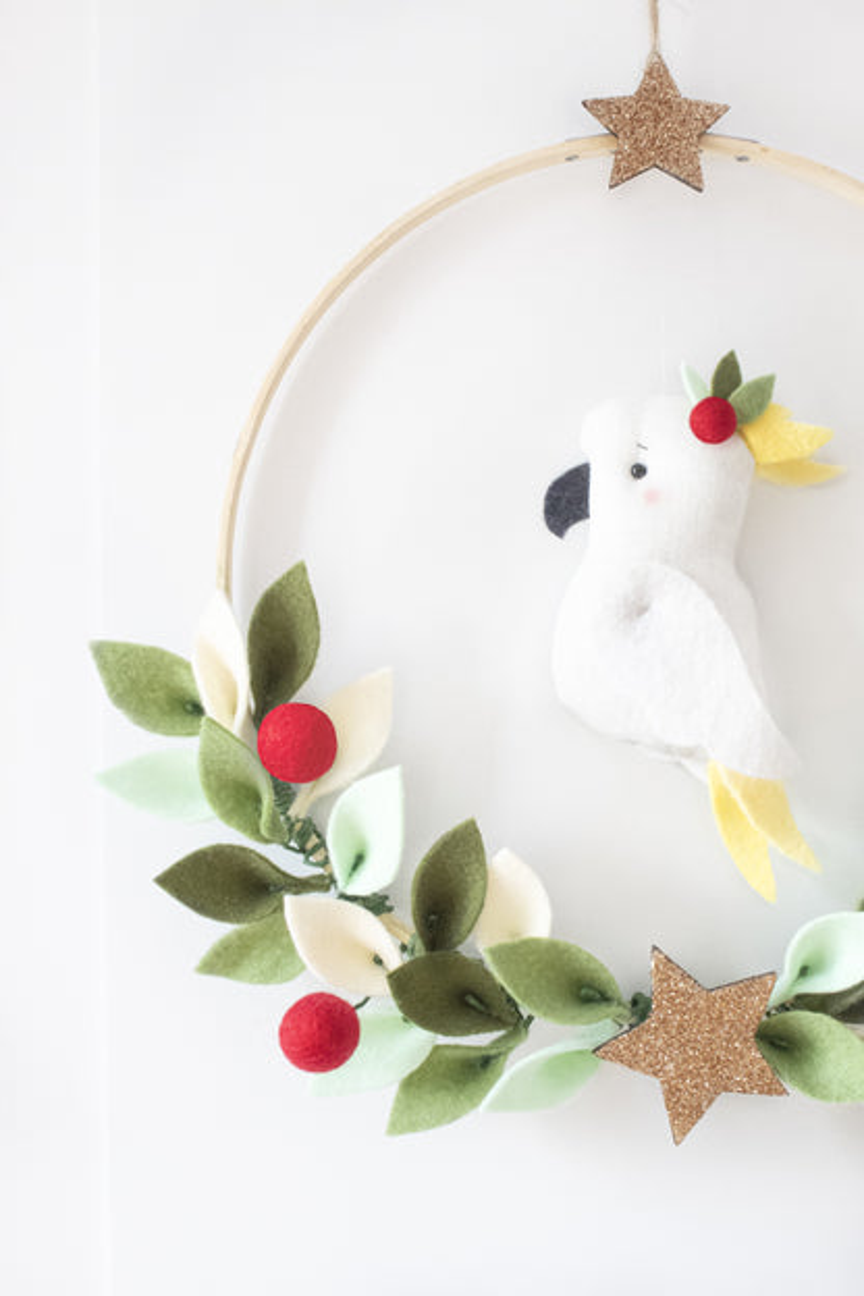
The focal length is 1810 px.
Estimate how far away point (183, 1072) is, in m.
0.53
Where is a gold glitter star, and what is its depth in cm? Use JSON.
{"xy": [698, 1041], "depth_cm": 49.6}
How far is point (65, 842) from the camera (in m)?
0.55
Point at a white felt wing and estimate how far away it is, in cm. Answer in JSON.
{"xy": [696, 678], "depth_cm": 50.4}
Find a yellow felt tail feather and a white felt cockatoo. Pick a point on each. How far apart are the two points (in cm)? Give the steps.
Yellow felt tail feather: pixel (742, 838), depth ≈ 50.7 cm
White felt cockatoo: pixel (684, 595), depth ≈ 50.4 cm
Difference in the image plane ≈ 7.0 cm
Depth difference = 50.7 − 50.4 = 0.3 cm
Straight-line distance = √(difference in the image plane² + depth difference²) = √(7.0² + 0.3²) = 7.0 cm
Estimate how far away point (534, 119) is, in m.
0.55
